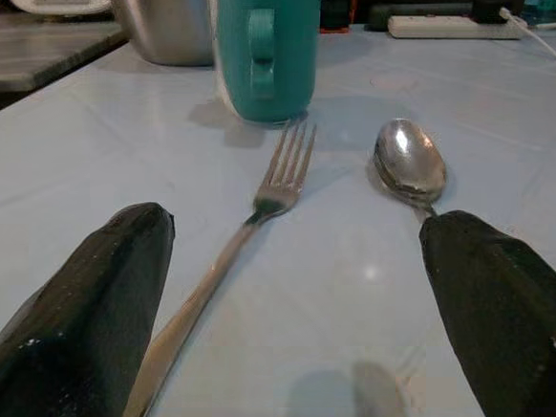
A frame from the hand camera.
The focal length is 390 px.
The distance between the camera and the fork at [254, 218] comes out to 8 inches.
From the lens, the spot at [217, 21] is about 10 inches away.
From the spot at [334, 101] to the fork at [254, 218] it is 7 inches.
